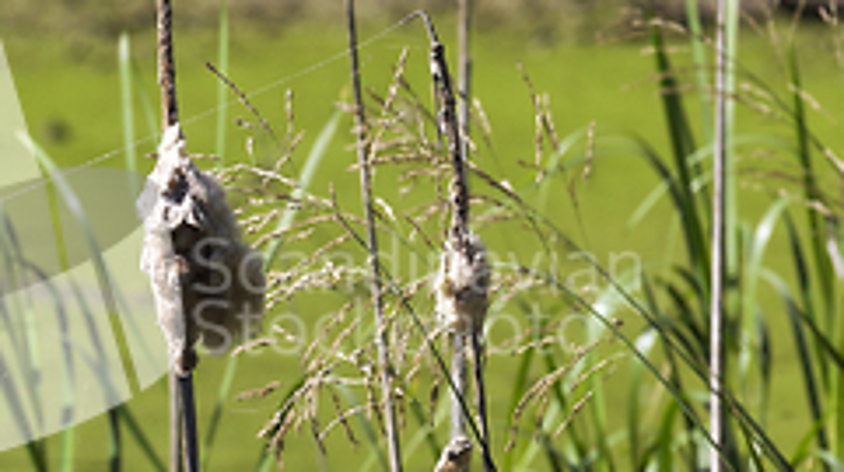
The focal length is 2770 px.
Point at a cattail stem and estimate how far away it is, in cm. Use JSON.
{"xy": [390, 375], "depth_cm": 212.2}
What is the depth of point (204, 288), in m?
1.869
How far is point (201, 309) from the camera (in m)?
1.893
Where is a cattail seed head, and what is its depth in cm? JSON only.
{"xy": [197, 256], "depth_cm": 186.4}
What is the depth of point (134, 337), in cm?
233.5
